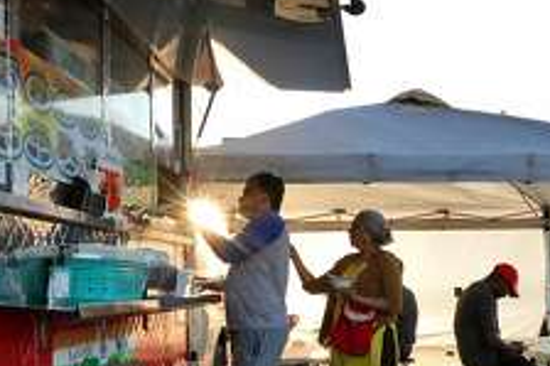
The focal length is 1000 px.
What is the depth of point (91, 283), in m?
3.43
